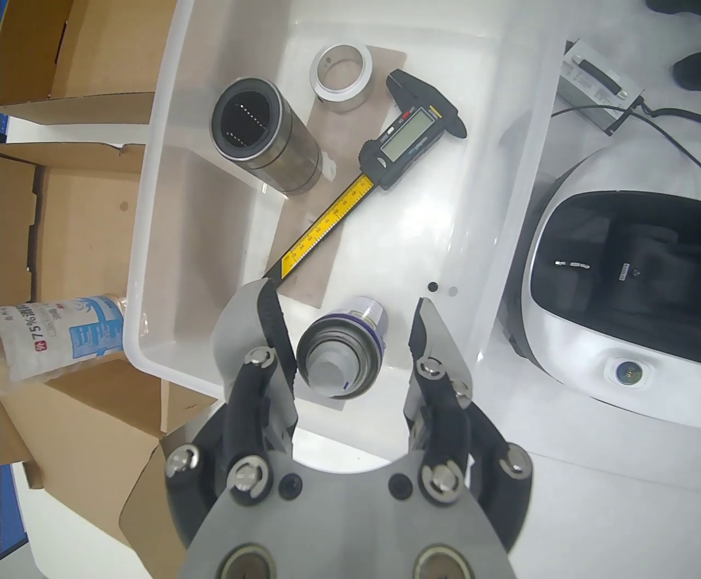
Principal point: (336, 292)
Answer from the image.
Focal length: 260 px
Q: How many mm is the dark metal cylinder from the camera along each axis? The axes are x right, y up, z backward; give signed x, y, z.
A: (-55, 106, -157)
